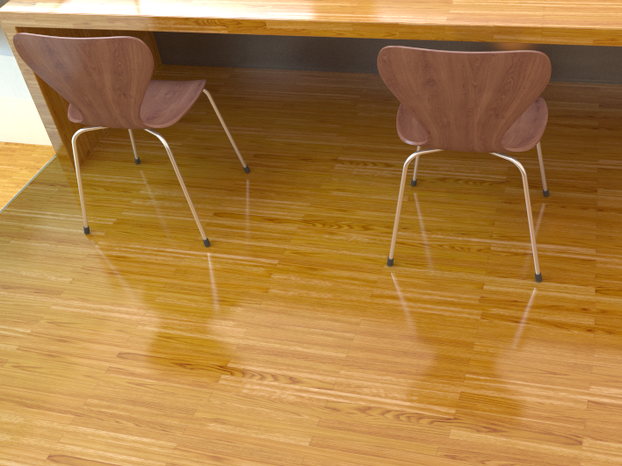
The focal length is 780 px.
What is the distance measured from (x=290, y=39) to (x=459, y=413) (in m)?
1.71

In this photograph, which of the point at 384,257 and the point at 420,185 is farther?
the point at 420,185

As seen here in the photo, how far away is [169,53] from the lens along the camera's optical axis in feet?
10.5

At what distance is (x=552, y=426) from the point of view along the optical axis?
175cm

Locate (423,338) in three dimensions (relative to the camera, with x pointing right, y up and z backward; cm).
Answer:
(29, -27, -199)

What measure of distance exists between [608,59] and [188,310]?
1.68 meters

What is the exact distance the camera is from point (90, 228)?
98.5 inches

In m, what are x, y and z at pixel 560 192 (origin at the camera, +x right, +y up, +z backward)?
(0.76, 0.12, -2.33)

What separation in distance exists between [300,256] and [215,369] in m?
0.44

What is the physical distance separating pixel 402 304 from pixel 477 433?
433mm

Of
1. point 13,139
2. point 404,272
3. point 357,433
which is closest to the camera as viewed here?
point 357,433

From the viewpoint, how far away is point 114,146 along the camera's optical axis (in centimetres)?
283

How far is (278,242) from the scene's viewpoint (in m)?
2.33

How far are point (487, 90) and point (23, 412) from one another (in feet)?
4.52

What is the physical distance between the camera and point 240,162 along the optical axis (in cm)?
266

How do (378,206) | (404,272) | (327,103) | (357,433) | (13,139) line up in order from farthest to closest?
(327,103)
(13,139)
(378,206)
(404,272)
(357,433)

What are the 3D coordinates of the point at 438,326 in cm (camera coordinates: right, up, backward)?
(33, -24, -201)

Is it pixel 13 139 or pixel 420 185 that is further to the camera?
pixel 13 139

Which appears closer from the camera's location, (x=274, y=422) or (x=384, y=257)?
(x=274, y=422)

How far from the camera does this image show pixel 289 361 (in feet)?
6.55

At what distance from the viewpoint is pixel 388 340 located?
200 cm

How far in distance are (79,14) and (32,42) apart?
0.99 feet

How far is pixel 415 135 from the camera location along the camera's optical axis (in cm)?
200
